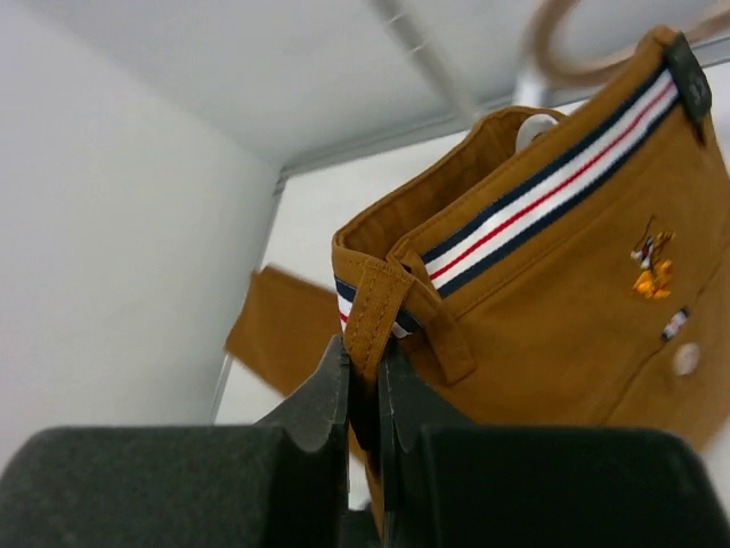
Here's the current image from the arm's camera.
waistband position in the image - (536, 194)
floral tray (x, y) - Not in the image.
